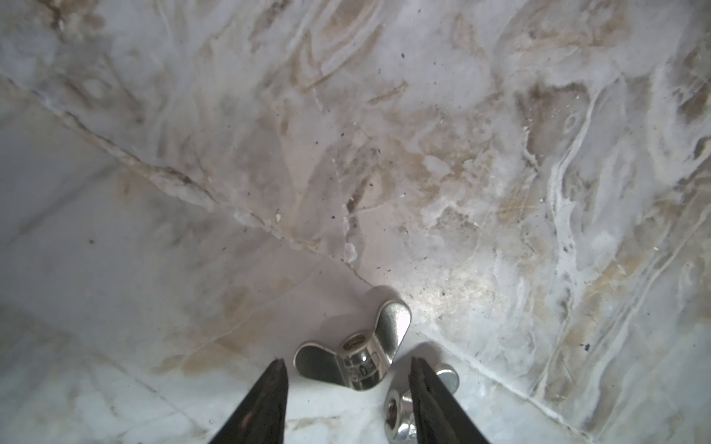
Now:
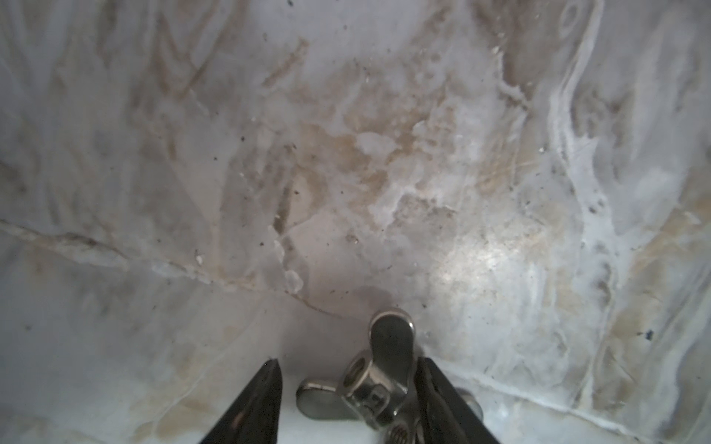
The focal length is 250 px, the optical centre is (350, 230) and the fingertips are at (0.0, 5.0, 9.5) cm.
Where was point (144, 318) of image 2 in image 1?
[211, 256]
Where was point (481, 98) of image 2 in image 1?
[510, 156]
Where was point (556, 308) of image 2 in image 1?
[532, 314]
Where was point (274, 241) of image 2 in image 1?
[344, 217]
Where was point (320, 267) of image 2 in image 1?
[374, 246]
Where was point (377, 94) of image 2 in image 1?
[445, 133]
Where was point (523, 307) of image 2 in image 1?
[510, 309]
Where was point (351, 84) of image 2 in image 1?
[430, 120]
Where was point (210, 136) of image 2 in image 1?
[318, 125]
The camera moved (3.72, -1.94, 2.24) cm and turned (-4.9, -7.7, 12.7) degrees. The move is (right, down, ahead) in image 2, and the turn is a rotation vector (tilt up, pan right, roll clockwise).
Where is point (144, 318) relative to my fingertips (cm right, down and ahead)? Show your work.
In image 1: (211, 256)
Lens distortion: small
Without the rotation = (211, 256) rotated by (4.9, 7.7, -12.7) degrees = (259, 258)
Disparity in x = 259 - 144 = 115 px
Pixels from centre = 259 - 350 = -91 px
Depth = (focal length · move right - pixels from centre · move ahead) / disparity = (250 · 3.72 - (-91) · 2.24) / 115 = (930 - (-203.84)) / 115 = 1133.84 / 115 = 9.9 cm
Right of the camera ≈ -8.2 cm
Down from the camera ≈ 3.2 cm
Offset = (right, down, depth) - fingertips = (-8.2, 3.2, 9.9) - (0.0, 5.0, 9.5) = (-8.2, -1.8, 0.4) cm
If I closed now, would that point be between the fingertips? no
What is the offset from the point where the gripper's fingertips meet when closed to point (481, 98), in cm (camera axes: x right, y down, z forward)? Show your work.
In image 1: (510, 156)
Lens distortion: small
Without the rotation = (510, 156) rotated by (4.9, 7.7, -12.7) degrees = (543, 81)
Disparity in x = 543 - 481 = 62 px
Pixels from centre = 543 - 350 = 193 px
Depth = (focal length · move right - pixels from centre · move ahead) / disparity = (250 · 3.72 - 193 · 2.24) / 62 = (930 - 432.32) / 62 = 497.68 / 62 = 8.0 cm
Right of the camera ≈ 4.2 cm
Down from the camera ≈ -4.0 cm
Offset = (right, down, depth) - fingertips = (4.2, -4.0, 8.0) - (0.0, 5.0, 9.5) = (4.2, -9.0, -1.5) cm
If I closed now, would that point be between the fingertips? no
